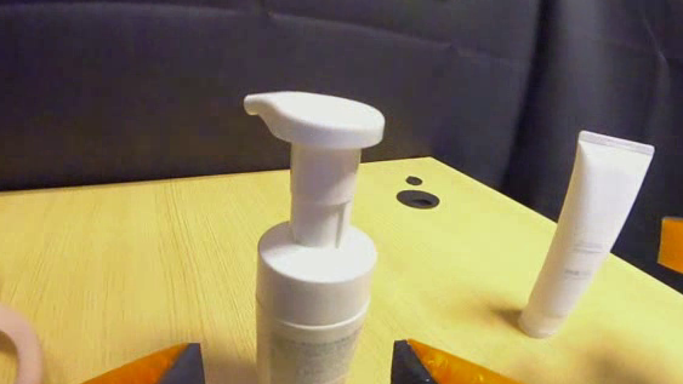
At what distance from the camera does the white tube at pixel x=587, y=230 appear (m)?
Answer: 0.211
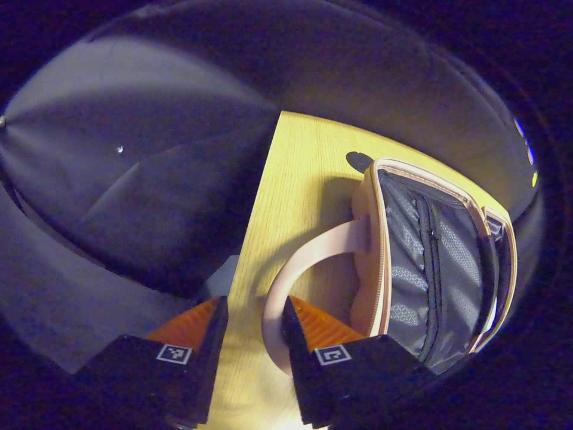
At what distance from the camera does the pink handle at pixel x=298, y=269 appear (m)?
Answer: 0.127
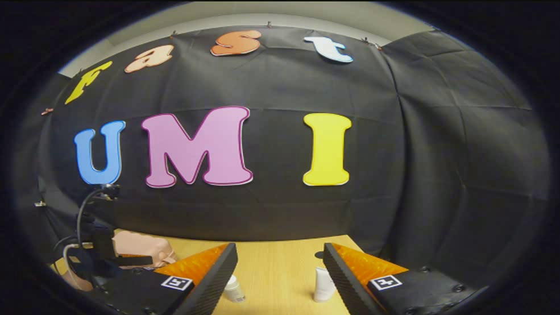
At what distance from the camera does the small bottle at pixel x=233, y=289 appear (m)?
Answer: 0.262
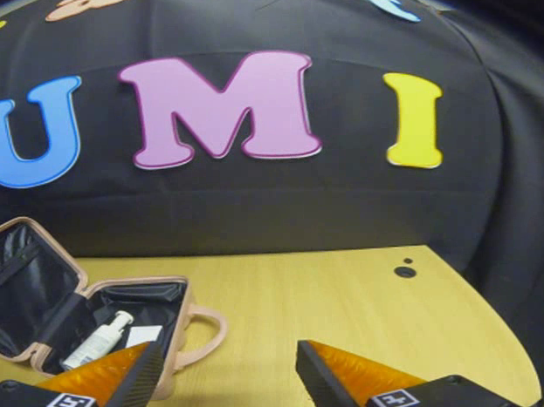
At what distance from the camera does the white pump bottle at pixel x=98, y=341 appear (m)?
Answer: 0.317
